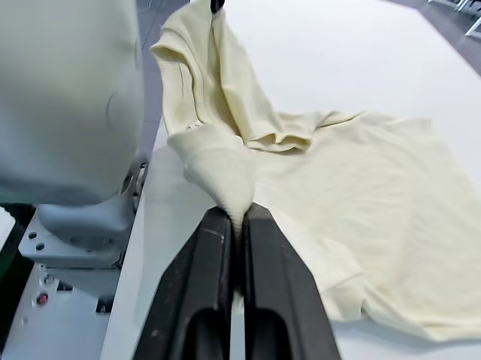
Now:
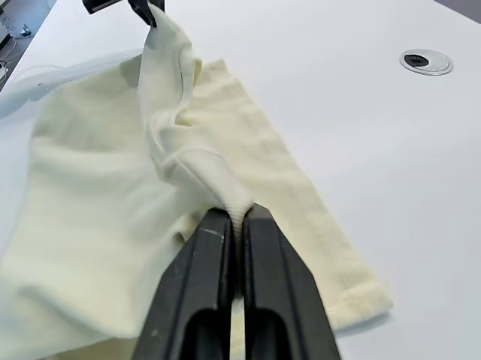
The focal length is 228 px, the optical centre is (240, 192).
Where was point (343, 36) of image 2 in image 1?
[474, 118]
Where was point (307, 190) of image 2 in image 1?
[479, 250]
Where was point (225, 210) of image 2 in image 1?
on the gripper
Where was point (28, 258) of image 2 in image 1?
hidden
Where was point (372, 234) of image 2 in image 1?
out of view
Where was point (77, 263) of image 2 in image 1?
[327, 260]
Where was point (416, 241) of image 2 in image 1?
out of view
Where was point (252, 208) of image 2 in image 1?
on the gripper
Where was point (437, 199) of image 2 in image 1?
out of view
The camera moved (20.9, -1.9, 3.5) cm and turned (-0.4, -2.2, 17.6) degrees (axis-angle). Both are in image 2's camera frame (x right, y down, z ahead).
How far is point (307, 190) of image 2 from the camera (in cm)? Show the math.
Match in image 1: (479, 250)
Lens distortion: small
Corrected for the turn = (479, 250) rotated by (0.4, 2.2, -17.6) degrees = (504, 171)
Parallax in x = 504 − 307 = 197 px
Pixels from centre = 504 − 240 = 264 px
Depth = (focal length × move right − pixels from centre × move ahead) / parallax = (228 × 20.9 − 264 × 3.5) / 197 = (4765.2 − 924) / 197 = 3841.2 / 197 = 19.5 cm
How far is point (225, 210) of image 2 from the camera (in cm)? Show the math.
Match in image 1: it moves with the camera, so can't triangulate
Depth by eye ≈ 8.0 cm
